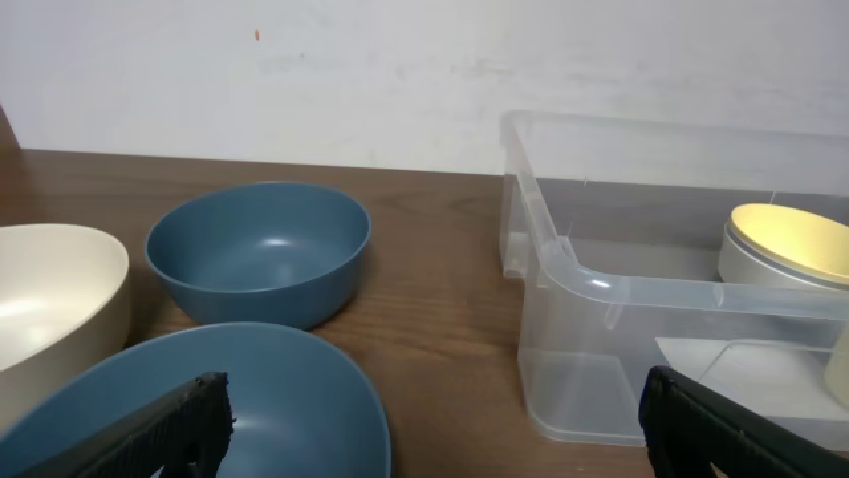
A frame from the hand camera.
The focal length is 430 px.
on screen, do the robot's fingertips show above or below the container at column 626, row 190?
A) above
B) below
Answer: B
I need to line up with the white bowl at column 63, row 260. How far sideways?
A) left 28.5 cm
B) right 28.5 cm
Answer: A
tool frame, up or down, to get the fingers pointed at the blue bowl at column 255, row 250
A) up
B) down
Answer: B
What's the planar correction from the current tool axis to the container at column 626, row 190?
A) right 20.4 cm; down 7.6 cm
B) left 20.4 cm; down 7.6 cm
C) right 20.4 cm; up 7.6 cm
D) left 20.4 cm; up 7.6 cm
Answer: A
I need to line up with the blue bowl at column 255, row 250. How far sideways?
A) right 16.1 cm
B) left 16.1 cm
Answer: B
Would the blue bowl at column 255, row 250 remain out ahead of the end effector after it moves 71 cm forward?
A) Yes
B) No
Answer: B
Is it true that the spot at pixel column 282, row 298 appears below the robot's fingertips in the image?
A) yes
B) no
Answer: B
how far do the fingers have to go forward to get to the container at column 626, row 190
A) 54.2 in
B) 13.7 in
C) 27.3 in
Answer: B
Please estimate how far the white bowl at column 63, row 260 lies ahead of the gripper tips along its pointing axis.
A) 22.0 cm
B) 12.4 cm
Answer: A
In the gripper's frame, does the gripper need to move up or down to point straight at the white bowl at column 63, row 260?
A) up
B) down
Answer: B
